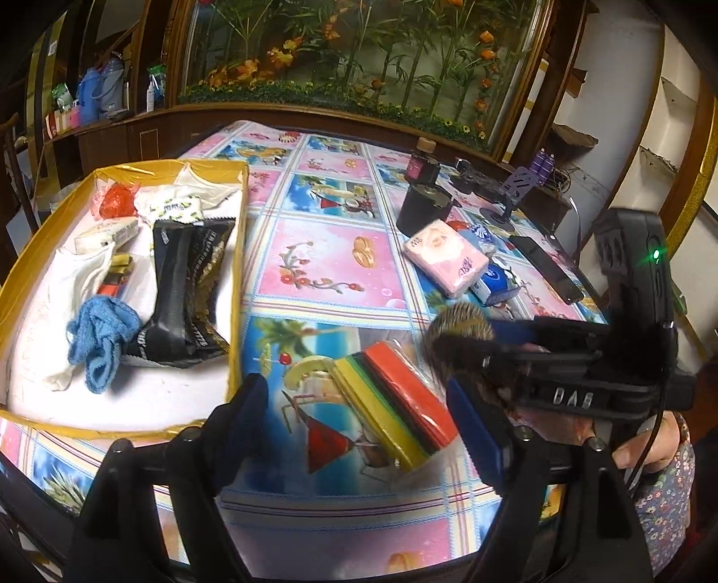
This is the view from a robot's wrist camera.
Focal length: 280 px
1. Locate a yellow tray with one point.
(236, 287)
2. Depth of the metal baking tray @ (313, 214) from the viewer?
I don't see a metal baking tray.
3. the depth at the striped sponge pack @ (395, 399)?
Its depth is about 15.6 centimeters.
